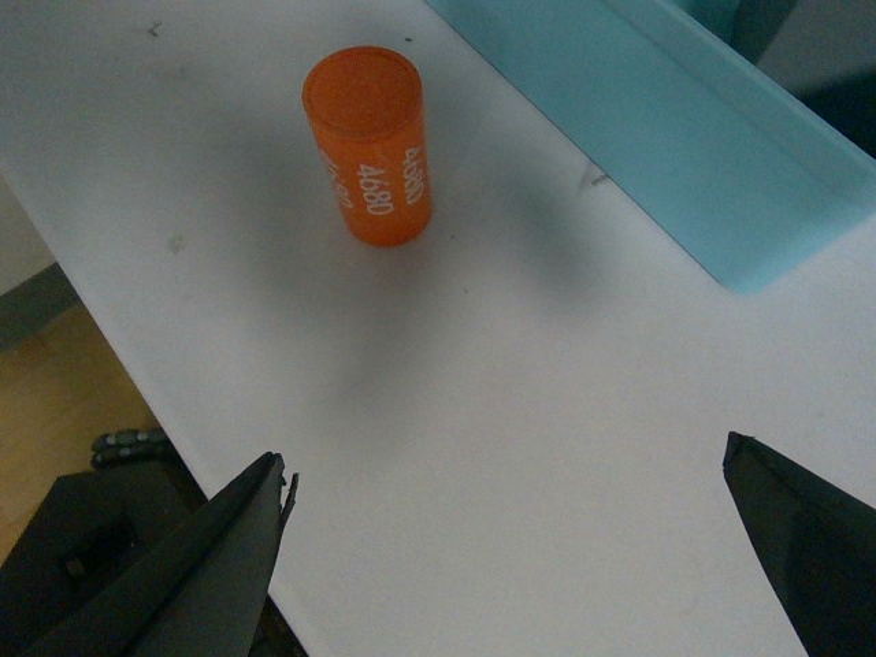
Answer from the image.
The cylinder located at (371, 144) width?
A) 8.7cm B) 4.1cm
B) 4.1cm
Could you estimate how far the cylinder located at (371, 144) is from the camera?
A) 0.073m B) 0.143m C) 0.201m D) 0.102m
C) 0.201m
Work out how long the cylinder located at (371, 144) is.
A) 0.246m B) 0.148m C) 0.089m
C) 0.089m
